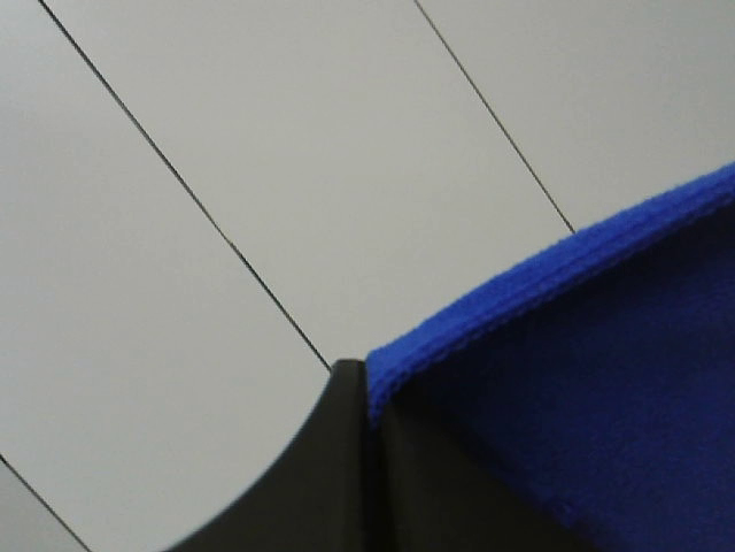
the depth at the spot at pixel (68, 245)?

Approximately 71.0 cm.

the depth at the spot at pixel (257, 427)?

Approximately 79.7 cm.

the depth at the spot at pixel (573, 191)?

Approximately 83.7 cm.

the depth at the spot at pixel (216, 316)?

Approximately 75.9 cm.

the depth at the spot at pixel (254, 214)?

Approximately 74.3 cm.

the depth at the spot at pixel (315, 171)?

Approximately 75.0 cm.

